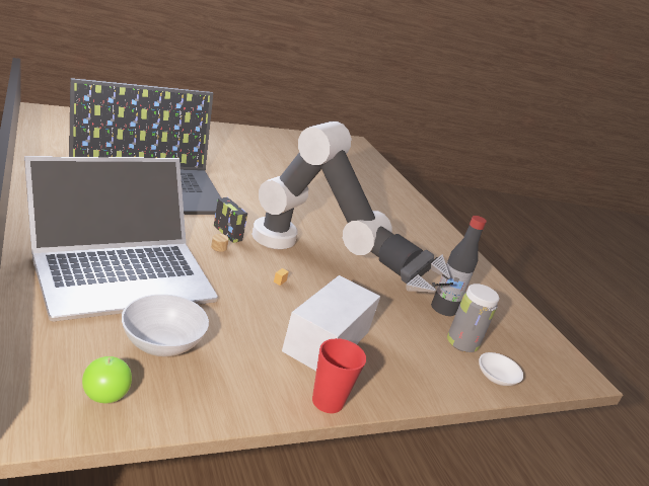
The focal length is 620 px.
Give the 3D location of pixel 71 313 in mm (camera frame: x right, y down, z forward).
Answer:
(-438, 122, 1077)

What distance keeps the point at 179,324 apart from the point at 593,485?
1665mm

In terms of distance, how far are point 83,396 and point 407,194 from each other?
1.237 m

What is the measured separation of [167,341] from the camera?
108.4 cm

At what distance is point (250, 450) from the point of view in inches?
74.33

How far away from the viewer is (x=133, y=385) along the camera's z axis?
98.2cm

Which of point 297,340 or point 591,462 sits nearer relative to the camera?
point 297,340

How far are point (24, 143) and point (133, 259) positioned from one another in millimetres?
620

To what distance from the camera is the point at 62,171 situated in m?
1.238

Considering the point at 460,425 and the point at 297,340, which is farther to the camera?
the point at 460,425

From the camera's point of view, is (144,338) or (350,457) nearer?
(144,338)

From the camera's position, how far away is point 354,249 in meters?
1.392

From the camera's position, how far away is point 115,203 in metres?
1.288

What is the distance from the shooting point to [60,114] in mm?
1849

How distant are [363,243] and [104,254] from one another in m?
0.543

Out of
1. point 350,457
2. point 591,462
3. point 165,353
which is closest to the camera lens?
point 165,353

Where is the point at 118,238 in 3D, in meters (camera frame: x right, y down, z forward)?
(-0.427, -0.009, 1.287)

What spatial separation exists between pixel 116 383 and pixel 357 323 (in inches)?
17.23

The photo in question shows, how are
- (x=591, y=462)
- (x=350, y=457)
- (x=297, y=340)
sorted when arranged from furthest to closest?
1. (x=591, y=462)
2. (x=350, y=457)
3. (x=297, y=340)

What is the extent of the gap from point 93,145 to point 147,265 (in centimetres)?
47.9

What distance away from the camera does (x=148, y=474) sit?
1.730m

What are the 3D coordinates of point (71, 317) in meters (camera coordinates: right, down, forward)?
(-0.438, 0.129, 1.077)

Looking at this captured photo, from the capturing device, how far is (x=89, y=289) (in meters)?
1.147
